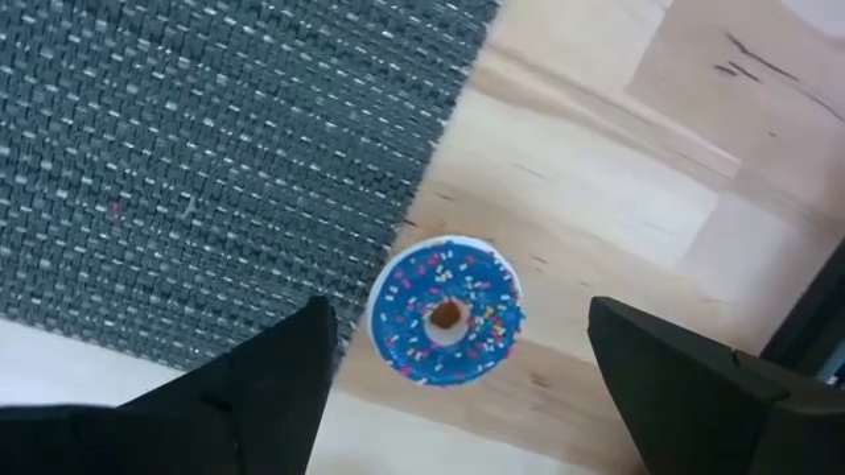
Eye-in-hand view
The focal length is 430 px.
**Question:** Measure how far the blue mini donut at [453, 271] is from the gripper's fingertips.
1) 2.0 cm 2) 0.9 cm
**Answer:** 1

